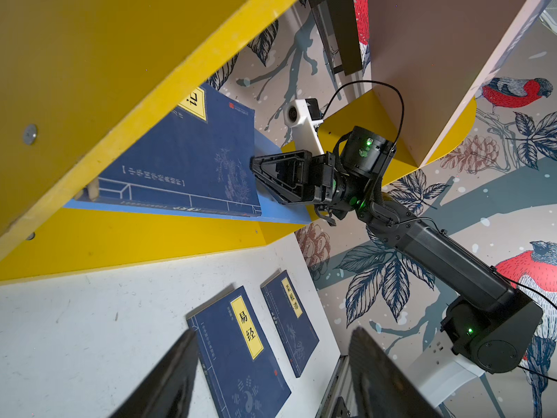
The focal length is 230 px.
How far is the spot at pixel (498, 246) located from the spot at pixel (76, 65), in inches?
Approximately 36.6in.
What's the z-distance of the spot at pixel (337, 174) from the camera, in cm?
Approximately 36.1cm.
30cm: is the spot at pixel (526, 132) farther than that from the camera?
Yes.
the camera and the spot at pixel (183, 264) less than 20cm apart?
No.
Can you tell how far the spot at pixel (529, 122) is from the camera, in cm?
Approximately 67.7cm.
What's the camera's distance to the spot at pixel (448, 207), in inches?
Approximately 29.0in.
